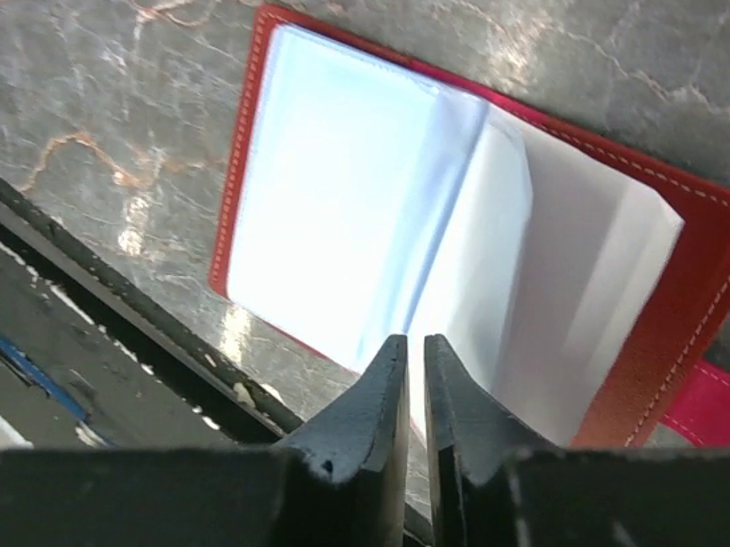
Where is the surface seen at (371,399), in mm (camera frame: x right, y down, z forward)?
(1, 21, 98)

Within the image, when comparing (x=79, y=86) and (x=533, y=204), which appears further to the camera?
(x=79, y=86)

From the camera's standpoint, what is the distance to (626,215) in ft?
0.447

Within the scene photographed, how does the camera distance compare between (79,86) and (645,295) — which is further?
(79,86)

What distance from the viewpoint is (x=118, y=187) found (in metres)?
0.251

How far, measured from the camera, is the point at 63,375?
12.42 inches

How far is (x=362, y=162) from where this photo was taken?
169 mm

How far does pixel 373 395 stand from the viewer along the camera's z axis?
0.100 metres

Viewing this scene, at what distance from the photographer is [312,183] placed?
0.593 feet

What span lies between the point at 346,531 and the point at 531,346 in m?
0.120

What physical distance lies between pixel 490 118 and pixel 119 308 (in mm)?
208

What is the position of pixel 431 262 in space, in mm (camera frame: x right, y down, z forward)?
(20, -3, 169)

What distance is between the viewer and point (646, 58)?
0.130 m

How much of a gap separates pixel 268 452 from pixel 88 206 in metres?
0.261

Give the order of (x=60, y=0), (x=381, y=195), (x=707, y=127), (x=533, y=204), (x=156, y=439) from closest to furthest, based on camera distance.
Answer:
(x=707, y=127)
(x=533, y=204)
(x=381, y=195)
(x=60, y=0)
(x=156, y=439)

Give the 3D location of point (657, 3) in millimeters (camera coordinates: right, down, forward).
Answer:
(67, -62, 126)

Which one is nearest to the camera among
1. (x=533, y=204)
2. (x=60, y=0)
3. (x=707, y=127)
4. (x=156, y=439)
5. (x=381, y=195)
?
(x=707, y=127)

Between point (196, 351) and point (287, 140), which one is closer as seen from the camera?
point (287, 140)

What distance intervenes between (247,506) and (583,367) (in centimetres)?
13.8

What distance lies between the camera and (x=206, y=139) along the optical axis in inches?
8.48

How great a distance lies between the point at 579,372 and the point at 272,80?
12.5 centimetres

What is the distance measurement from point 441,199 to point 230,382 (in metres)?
0.155

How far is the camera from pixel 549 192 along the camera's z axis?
0.476ft
